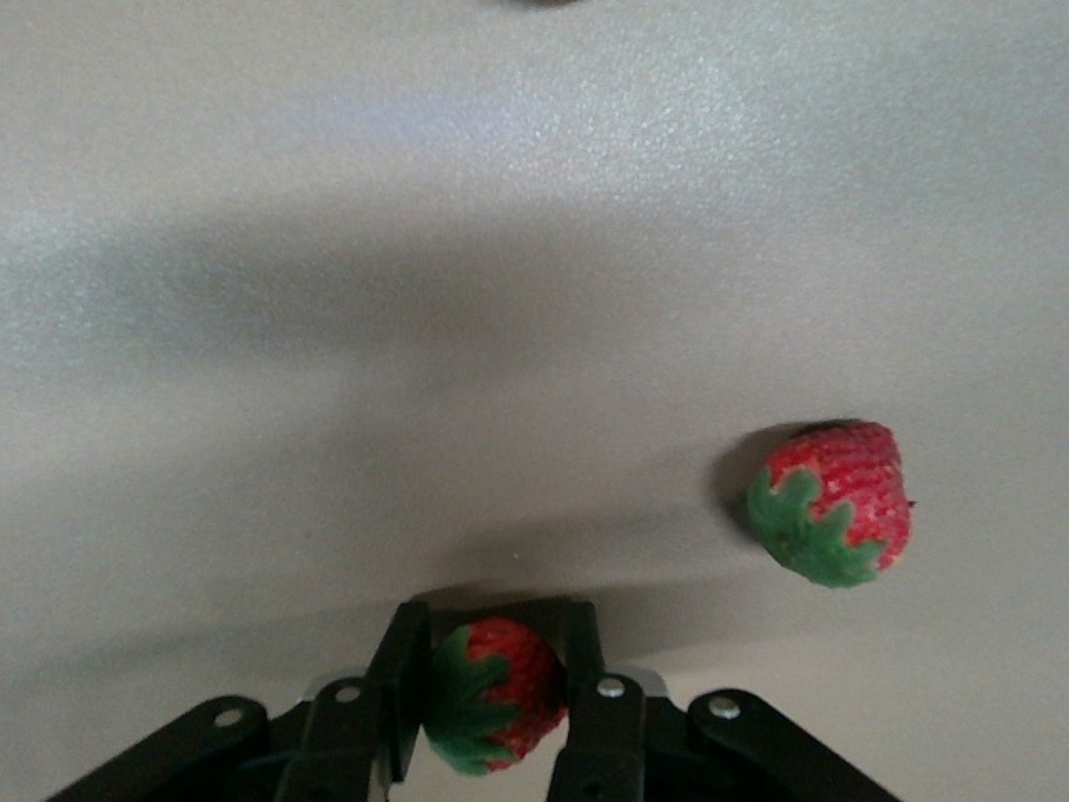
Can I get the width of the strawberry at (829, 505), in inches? 1.1 in
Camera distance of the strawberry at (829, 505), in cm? 12.3 cm
